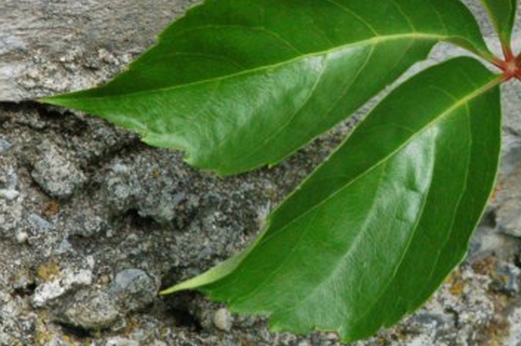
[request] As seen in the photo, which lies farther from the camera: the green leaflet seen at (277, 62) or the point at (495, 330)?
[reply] The point at (495, 330)
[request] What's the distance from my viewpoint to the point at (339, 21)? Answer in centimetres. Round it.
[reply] 35 centimeters
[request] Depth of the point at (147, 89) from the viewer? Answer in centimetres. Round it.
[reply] 34 centimeters
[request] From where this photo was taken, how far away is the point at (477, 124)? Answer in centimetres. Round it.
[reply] 36 centimeters
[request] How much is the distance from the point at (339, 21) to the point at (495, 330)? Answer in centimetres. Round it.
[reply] 10 centimeters
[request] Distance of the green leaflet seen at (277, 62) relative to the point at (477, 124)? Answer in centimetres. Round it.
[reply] 4 centimeters
